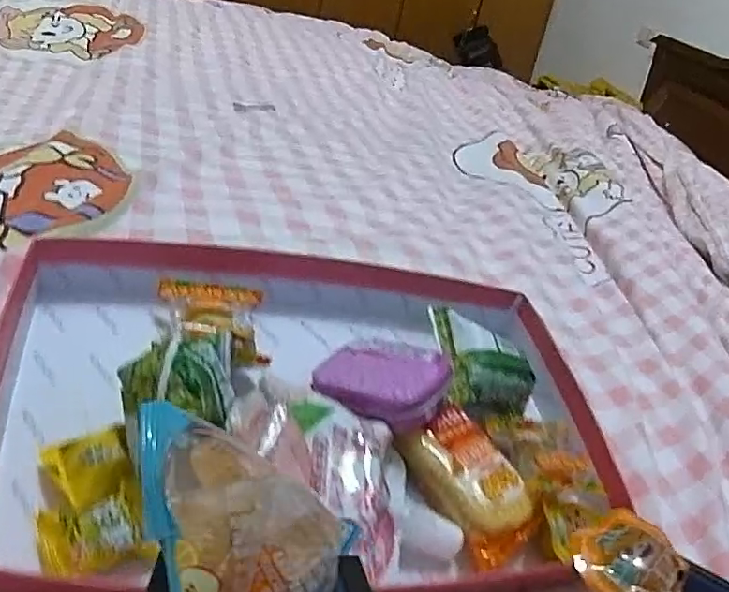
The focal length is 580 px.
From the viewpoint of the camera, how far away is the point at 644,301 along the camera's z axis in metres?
0.51

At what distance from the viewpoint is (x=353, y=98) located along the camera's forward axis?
0.84 m

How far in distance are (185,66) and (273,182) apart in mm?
399

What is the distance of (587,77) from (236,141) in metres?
2.47

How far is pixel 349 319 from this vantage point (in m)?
0.32

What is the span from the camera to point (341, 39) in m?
1.11

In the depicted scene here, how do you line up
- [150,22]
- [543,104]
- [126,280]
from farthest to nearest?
[543,104] → [150,22] → [126,280]

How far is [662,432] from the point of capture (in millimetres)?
350

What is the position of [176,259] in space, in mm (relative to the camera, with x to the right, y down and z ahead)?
(-93, -20, 277)

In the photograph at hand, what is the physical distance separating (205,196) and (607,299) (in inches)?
14.08

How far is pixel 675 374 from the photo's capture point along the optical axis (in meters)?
0.43

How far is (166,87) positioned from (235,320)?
52.2 centimetres

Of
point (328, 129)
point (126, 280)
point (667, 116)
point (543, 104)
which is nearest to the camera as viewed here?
point (126, 280)

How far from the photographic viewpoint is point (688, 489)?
0.31 metres

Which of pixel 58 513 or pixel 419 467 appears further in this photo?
pixel 419 467

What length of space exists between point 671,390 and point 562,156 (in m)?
0.55

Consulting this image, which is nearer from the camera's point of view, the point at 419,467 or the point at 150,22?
the point at 419,467

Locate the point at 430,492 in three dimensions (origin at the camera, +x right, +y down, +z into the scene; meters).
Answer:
(0.029, 0.080, 0.230)

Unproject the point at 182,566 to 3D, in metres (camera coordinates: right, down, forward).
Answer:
(-0.031, 0.047, 0.088)

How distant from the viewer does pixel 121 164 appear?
1.379 feet

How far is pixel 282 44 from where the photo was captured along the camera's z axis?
0.96 meters

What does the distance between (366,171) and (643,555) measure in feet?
1.60

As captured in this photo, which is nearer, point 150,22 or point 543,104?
point 150,22
